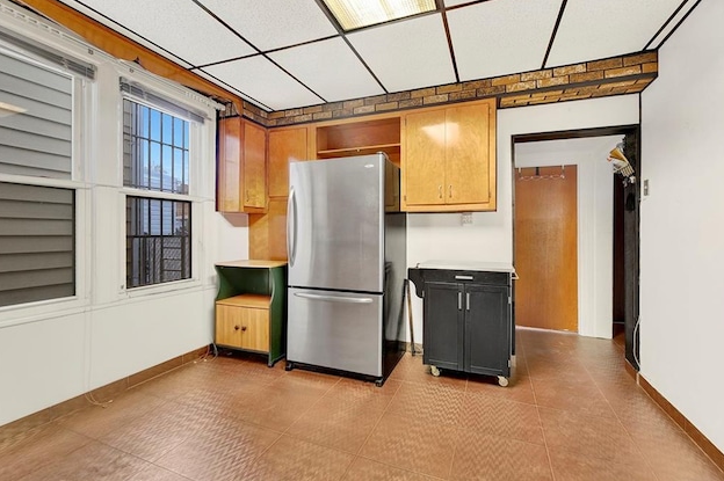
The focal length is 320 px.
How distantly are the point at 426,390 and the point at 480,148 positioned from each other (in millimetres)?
2081

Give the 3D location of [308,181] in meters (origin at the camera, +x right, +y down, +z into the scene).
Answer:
(-0.48, -0.53, 2.90)

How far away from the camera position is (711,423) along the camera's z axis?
5.71 ft

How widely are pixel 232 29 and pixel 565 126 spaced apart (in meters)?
2.78

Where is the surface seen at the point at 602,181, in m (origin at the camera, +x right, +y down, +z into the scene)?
(2.93, -0.72, 3.89)

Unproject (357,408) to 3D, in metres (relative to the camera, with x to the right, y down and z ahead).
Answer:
(-0.03, 1.20, 2.32)

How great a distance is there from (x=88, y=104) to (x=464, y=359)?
3443 millimetres

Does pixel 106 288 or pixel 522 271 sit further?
pixel 522 271

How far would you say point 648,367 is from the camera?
246cm

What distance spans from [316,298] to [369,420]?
1097 mm

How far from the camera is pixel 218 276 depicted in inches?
132

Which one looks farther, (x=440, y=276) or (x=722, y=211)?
(x=440, y=276)

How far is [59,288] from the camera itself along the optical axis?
2.20 metres

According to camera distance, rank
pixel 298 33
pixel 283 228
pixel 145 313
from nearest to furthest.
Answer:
pixel 298 33
pixel 145 313
pixel 283 228

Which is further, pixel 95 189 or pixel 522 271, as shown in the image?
pixel 522 271

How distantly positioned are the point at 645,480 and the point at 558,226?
3.09m

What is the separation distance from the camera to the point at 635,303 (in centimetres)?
272

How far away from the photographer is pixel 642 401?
92.2 inches

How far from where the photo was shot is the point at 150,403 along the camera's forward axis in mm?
2349

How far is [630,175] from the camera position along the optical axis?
2.88 meters

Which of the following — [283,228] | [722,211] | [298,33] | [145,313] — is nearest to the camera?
[722,211]

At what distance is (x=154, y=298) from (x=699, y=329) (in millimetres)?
3830

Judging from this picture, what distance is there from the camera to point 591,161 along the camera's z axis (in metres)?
3.95
